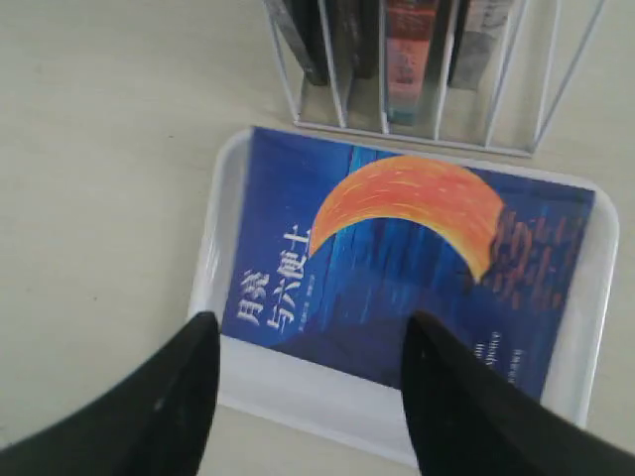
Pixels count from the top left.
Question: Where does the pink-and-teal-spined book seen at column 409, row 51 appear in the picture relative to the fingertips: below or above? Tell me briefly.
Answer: The pink-and-teal-spined book seen at column 409, row 51 appears above the fingertips in the picture.

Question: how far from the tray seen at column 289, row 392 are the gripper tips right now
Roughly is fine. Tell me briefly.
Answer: approx 9in

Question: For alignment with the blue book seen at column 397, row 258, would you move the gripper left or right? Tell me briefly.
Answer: Looks like right.

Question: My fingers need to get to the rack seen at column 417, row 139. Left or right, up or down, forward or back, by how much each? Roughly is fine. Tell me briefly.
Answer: Estimate: 3in right, 0in up and 9in forward.

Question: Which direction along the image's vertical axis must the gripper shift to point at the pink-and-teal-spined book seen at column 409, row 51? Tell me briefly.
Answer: I'd say up.

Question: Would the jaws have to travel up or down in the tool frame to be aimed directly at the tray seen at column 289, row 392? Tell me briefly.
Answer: Go down.

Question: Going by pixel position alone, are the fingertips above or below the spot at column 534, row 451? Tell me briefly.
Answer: In the photo, the fingertips are above the spot at column 534, row 451.

